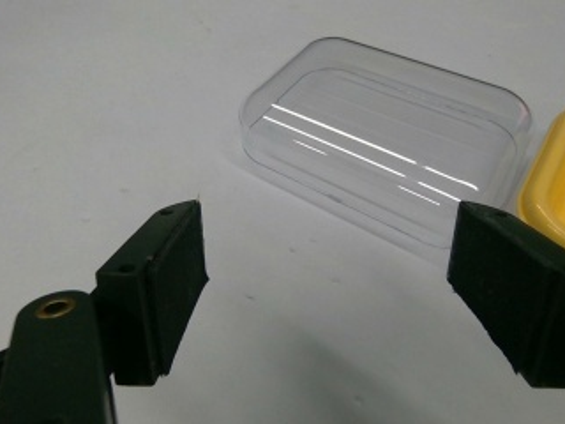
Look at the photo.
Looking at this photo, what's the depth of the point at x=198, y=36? Around 27.6 cm.
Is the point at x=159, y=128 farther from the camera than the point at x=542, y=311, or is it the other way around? The point at x=159, y=128.
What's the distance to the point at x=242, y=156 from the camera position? Around 20.1 cm.
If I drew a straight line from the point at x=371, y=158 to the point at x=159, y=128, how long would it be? Around 11.8 cm.
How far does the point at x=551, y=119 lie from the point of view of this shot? Around 20.8 cm.
